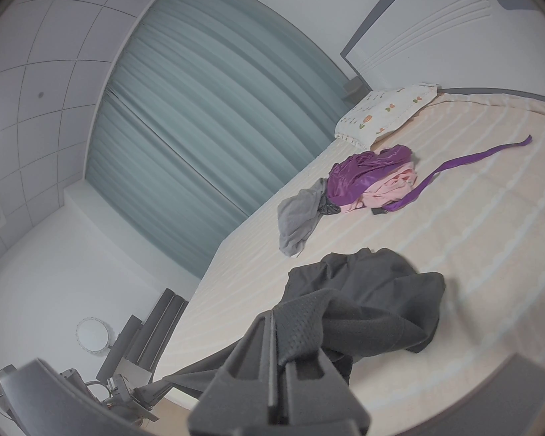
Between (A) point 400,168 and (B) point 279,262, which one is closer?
(A) point 400,168

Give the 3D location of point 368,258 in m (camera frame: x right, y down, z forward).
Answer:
(0.182, 0.075, 0.295)

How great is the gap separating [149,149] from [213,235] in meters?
1.35

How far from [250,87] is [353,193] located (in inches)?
57.40

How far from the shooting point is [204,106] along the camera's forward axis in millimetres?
1431

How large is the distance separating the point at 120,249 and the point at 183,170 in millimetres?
1629

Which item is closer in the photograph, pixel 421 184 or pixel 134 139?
pixel 421 184

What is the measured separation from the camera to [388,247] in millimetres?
310

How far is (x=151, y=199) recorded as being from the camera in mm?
2036

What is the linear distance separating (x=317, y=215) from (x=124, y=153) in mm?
2513

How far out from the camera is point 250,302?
1.859ft

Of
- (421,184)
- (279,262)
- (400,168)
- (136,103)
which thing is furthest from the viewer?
(136,103)

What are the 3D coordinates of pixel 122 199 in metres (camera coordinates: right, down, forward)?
(-2.284, -0.299, 2.107)

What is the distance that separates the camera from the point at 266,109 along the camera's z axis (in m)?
1.41

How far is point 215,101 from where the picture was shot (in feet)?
4.61

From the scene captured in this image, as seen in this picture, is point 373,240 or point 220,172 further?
point 220,172

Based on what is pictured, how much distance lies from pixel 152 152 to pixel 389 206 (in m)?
2.28

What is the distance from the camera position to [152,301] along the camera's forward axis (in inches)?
86.61

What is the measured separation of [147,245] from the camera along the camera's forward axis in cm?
238.8

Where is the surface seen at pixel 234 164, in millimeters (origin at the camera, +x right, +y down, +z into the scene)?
(-387, -545, 1705)

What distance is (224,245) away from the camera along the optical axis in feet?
5.29

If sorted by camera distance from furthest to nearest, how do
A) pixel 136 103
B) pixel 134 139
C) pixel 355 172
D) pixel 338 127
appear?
pixel 134 139 > pixel 136 103 > pixel 338 127 > pixel 355 172

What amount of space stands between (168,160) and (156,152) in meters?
0.18
